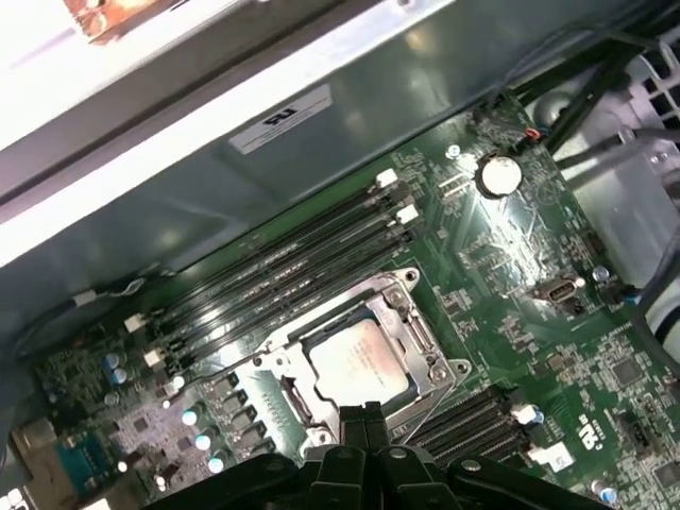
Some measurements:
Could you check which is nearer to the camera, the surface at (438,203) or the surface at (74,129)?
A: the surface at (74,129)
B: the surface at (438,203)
A

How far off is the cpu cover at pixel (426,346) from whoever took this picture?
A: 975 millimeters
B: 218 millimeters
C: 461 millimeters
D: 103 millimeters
B

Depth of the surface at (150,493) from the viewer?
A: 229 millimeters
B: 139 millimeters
A

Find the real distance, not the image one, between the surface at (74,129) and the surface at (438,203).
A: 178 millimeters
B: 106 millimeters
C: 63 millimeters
A

